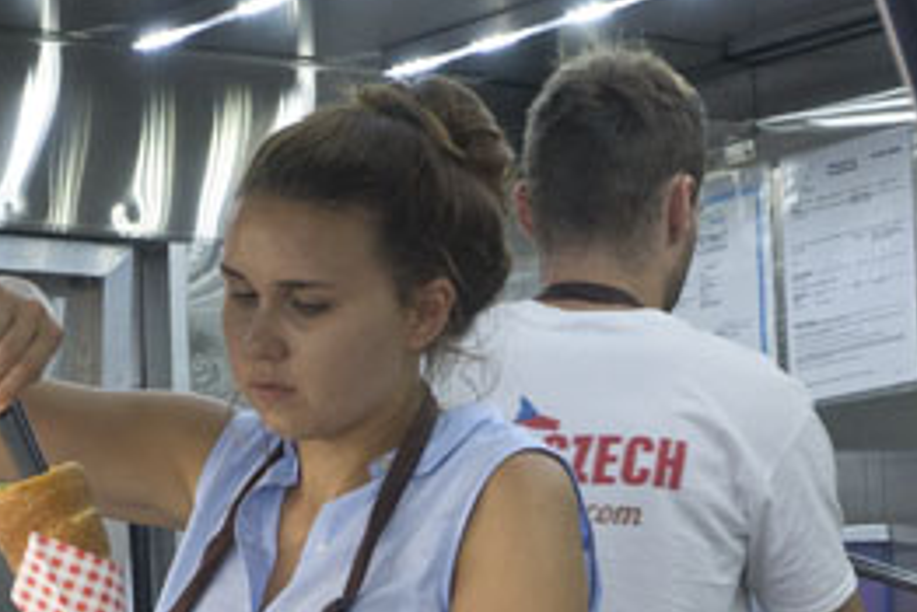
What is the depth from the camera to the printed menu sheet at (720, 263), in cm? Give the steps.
Opposite edges: (749, 168), (749, 349)
Physical span across the view ~ 31.0 cm
Span in the image = 349 - 168 = 181 px
Focal length ~ 3260 px
Depth = focal length * physical span / span in the image = 3260 * 31.0 / 181 = 558.3 cm
